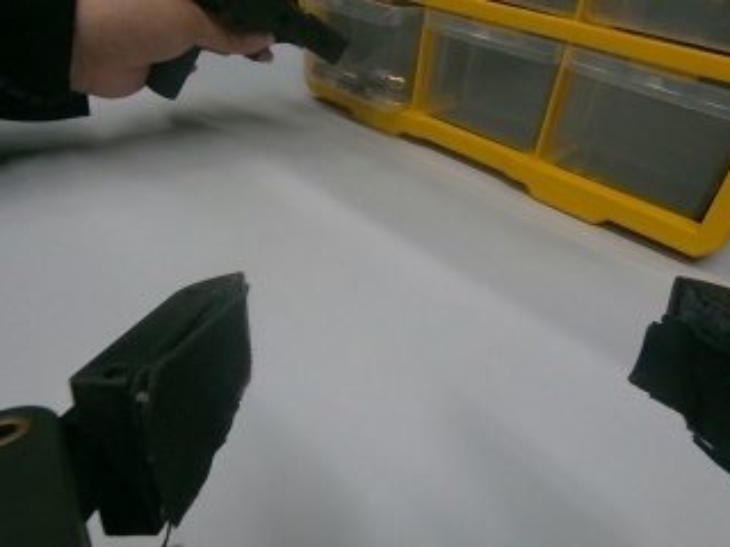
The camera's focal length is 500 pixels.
Q1. What depth does the camera see the spot at pixel 3,395 at in inches? A rough figure will do.
A1. 8

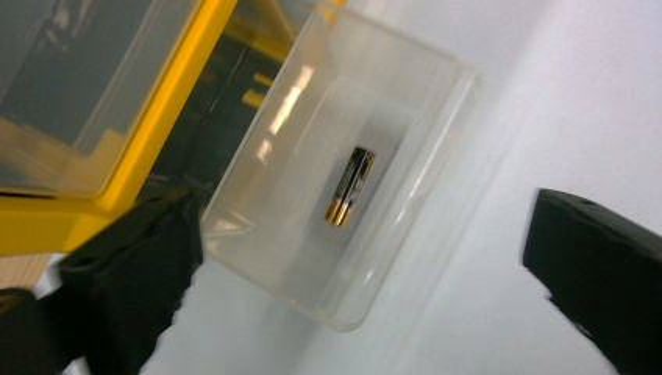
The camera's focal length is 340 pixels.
Q2. What depth does the camera see the spot at pixel 328,91 at in inches? A rough figure will do.
A2. 10

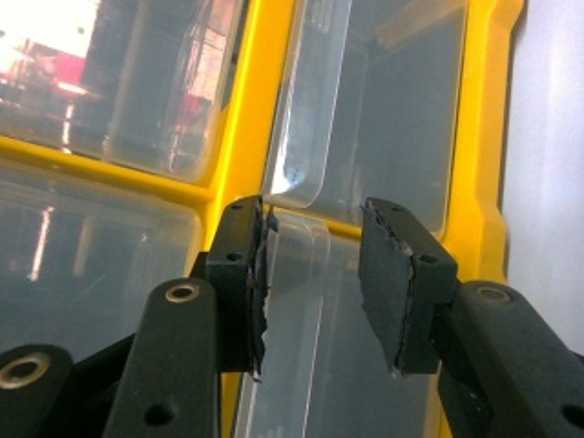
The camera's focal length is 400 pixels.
Q3. What depth does the camera see the spot at pixel 150,196 at in inches? A rough figure will do.
A3. 4

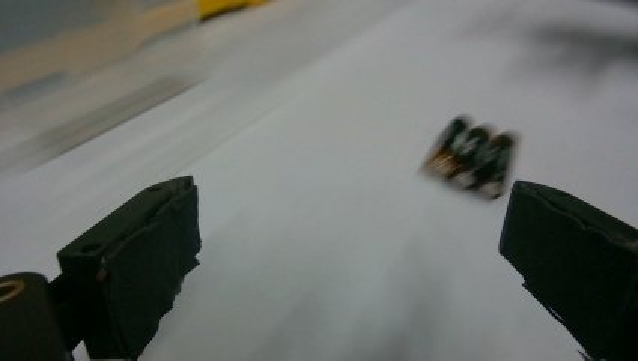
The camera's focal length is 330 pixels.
Q4. What depth does the camera see the spot at pixel 155,217 at in inches? A rough figure will do.
A4. 3

